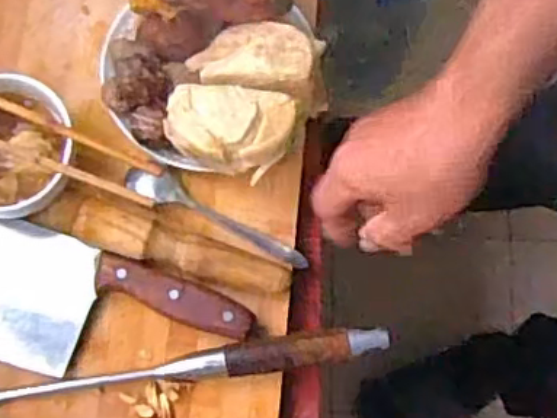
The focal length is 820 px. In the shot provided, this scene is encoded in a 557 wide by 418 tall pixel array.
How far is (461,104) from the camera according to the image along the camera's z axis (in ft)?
1.41

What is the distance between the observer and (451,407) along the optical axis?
1.35 meters

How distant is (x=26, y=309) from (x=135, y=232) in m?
0.10

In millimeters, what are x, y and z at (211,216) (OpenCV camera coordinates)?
(-52, 6, 632)

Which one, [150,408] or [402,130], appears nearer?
[402,130]

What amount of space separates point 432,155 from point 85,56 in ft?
1.13

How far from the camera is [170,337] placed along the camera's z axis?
23.91 inches

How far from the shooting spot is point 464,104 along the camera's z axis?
42.9 cm

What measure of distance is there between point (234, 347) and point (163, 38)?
240 millimetres

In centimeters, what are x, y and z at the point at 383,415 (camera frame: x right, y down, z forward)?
(17.0, 33.7, 135.0)

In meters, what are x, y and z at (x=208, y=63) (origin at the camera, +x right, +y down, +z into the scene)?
(-0.053, -0.109, 0.612)

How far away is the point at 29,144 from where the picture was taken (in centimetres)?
60.0

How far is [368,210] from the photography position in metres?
0.54

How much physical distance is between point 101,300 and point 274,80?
0.21 meters

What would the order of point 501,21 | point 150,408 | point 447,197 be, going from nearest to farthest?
point 501,21 → point 447,197 → point 150,408

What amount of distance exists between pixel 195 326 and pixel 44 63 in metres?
0.25

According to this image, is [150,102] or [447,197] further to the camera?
[150,102]

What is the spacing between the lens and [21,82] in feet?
1.99

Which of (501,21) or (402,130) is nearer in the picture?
(501,21)

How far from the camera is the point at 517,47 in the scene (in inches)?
16.08

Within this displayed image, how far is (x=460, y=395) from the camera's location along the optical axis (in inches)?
53.09

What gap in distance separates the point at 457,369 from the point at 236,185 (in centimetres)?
82.6

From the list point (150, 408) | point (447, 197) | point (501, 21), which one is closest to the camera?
point (501, 21)
